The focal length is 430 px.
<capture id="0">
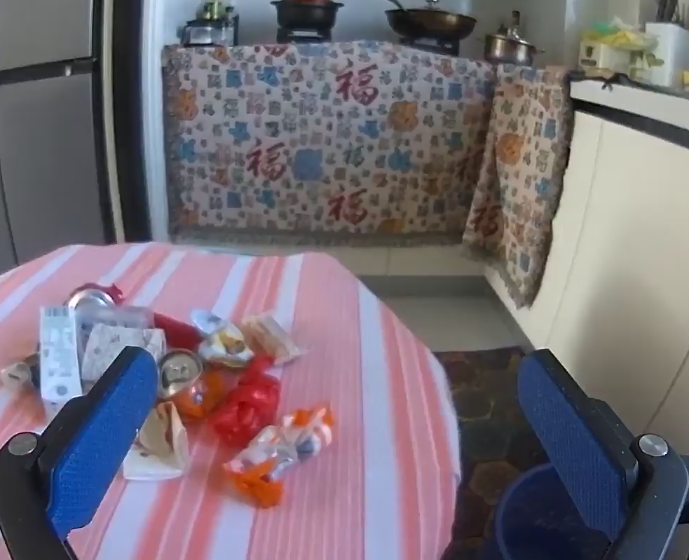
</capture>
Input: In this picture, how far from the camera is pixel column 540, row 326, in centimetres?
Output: 107.0
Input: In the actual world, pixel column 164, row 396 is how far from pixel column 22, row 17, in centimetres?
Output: 133.8
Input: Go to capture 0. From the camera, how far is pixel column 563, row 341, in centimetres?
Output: 95.2
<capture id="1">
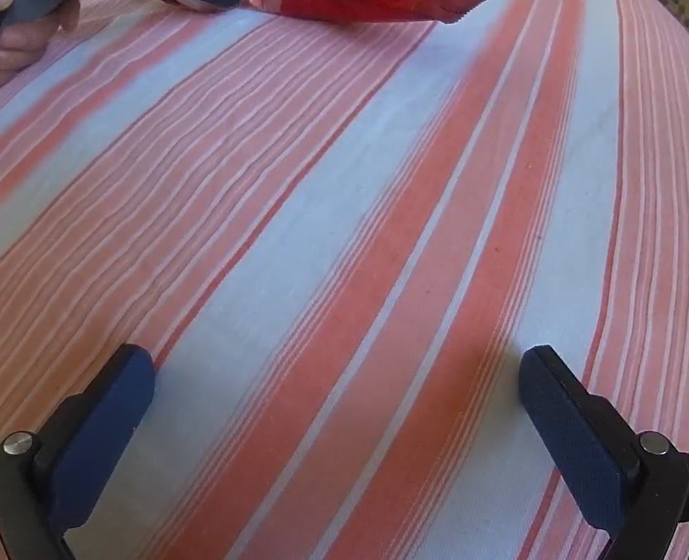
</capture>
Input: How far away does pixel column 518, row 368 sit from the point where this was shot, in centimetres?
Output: 11.3
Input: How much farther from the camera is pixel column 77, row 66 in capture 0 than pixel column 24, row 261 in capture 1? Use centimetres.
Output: 86.1
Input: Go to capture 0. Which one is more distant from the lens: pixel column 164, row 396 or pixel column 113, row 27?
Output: pixel column 113, row 27
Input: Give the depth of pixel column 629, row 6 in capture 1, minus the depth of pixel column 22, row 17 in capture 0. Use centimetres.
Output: -65.6
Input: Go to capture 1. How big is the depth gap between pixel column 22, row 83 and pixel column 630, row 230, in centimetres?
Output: 5.4
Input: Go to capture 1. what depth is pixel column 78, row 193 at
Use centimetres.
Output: 14.2
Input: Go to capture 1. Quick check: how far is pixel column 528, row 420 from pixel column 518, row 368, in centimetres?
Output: 1.5
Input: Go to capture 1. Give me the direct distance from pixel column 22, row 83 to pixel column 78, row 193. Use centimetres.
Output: 13.2
